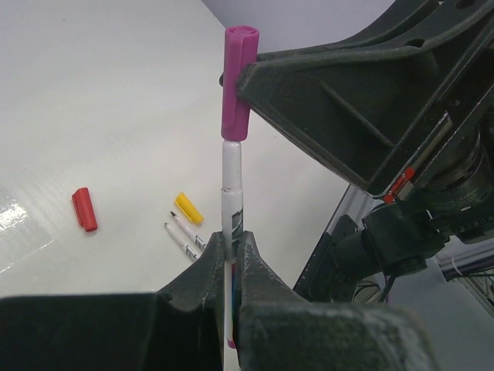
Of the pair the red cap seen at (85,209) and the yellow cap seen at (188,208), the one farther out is the yellow cap.
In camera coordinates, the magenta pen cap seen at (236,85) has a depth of 11 cm.
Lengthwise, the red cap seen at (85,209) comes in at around 4 cm.
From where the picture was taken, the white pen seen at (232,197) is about 13 cm away.
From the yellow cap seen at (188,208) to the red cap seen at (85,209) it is 11 cm.
